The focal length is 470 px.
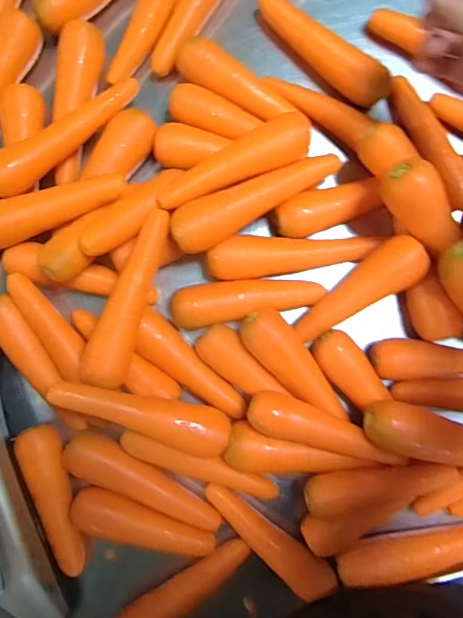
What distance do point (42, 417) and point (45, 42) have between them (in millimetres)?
437

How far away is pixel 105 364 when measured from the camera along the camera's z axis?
18.20 inches

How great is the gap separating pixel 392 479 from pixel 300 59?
1.528 feet

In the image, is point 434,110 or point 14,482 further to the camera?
point 434,110

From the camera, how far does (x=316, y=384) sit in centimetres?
50.1

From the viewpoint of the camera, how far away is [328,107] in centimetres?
50.9

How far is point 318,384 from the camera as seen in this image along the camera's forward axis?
503 mm

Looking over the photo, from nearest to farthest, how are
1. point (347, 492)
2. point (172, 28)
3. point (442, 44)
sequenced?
point (442, 44), point (347, 492), point (172, 28)

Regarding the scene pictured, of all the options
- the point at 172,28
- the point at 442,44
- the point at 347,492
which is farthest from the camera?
the point at 172,28

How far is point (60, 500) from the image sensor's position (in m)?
0.507

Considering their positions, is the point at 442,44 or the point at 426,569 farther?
the point at 426,569

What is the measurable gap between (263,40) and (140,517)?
54.2 centimetres

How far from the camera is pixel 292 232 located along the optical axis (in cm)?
50.3

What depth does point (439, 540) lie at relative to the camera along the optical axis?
0.498 meters

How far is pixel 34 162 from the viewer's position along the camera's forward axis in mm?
483

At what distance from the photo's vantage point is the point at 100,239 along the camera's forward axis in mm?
455

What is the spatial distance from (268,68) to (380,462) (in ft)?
1.498

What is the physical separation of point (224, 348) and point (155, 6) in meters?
0.379

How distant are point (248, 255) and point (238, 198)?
59mm

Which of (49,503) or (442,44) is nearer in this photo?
(442,44)

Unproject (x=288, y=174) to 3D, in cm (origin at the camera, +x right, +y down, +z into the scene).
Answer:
(5.9, -13.8, 48.6)

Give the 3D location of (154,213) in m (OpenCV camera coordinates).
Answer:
(-0.077, -0.096, 0.472)

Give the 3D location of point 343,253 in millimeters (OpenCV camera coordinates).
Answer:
(122, -60, 511)
